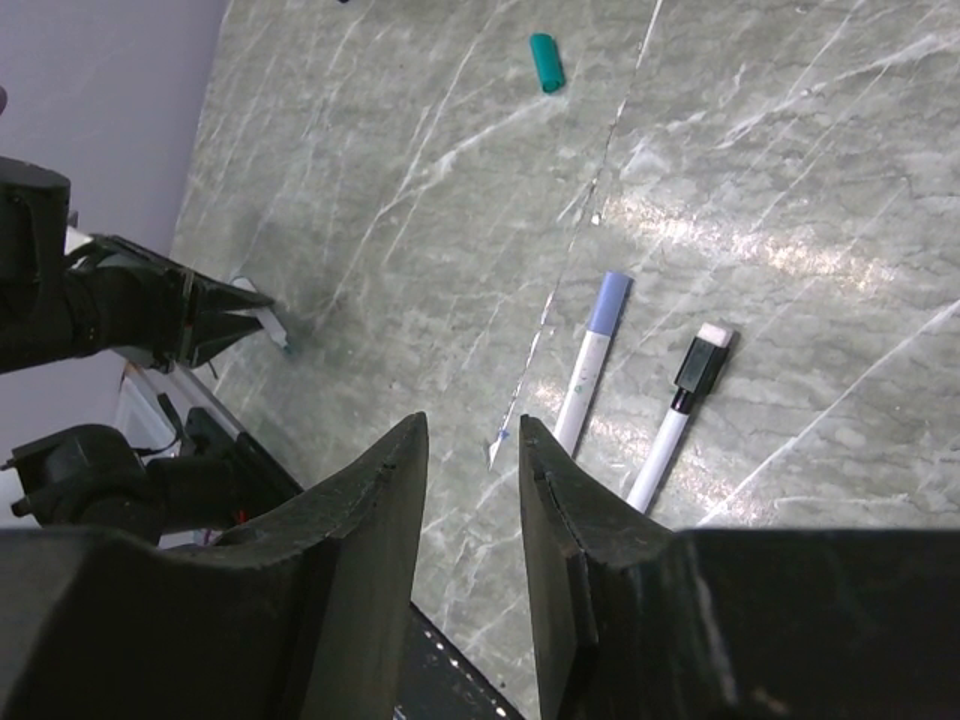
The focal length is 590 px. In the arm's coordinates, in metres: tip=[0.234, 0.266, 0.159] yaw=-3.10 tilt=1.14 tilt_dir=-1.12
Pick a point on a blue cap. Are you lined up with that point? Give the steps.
Blue cap: pixel (615, 285)
Spot straight below the gripper: (704, 426)
Error right in the picture ≈ -0.035 m
Error up in the picture ≈ 0.067 m
Picture right, in the arm's axes = (cos(yaw), sin(yaw)) = (cos(-3.10), sin(-3.10)) = (-0.999, -0.042)
Picture up, in the arm's axes = (-sin(yaw), cos(yaw)) = (0.042, -0.999)
Move = error right * picture right + error up * picture up = -0.035 * (-0.999, -0.042) + 0.067 * (0.042, -0.999) = (0.038, -0.065) m
New position = tip + move = (0.234, 0.266) + (0.038, -0.065) = (0.272, 0.201) m
Length of the move = sqrt(0.038^2 + (-0.065)^2) = 0.075 m
Lined up (within 0.02 m)? 0.075 >= 0.02, so no
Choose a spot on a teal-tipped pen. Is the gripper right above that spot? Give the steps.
Teal-tipped pen: pixel (542, 44)
Spot straight below the gripper: (704, 426)
Error right in the picture ≈ -0.073 m
Error up in the picture ≈ 0.204 m
Picture right, in the arm's axes = (cos(yaw), sin(yaw)) = (cos(-3.10), sin(-3.10)) = (-0.999, -0.042)
Picture up, in the arm's axes = (-sin(yaw), cos(yaw)) = (0.042, -0.999)
Move = error right * picture right + error up * picture up = -0.073 * (-0.999, -0.042) + 0.204 * (0.042, -0.999) = (0.081, -0.201) m
New position = tip + move = (0.234, 0.266) + (0.081, -0.201) = (0.315, 0.065) m
Length of the move = sqrt(0.081^2 + (-0.201)^2) = 0.217 m
Lined up (within 0.02 m)? 0.217 >= 0.02, so no
